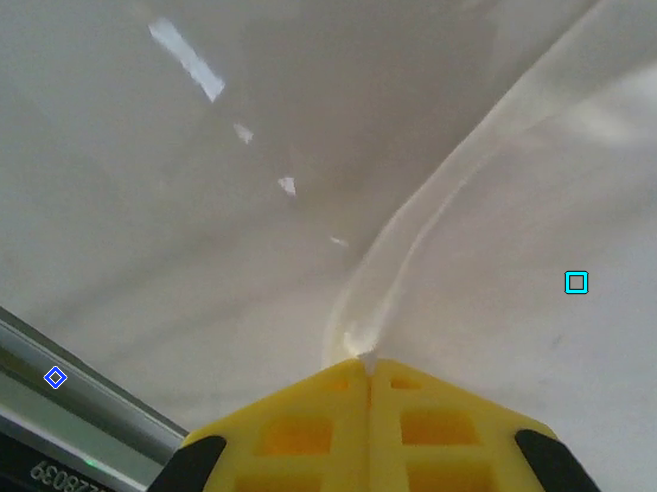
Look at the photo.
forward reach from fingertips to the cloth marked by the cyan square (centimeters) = 2
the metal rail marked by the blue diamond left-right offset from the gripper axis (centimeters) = 9 left
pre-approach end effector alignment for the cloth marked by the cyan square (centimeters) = 5 right, then 1 up
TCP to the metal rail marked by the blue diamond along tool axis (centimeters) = 3
